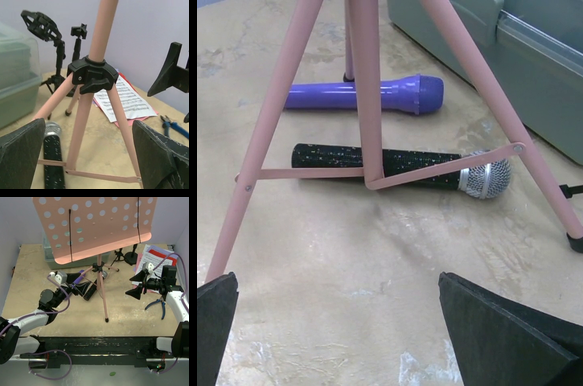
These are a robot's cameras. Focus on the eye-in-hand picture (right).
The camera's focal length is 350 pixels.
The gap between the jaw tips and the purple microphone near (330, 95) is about 35.9 cm.
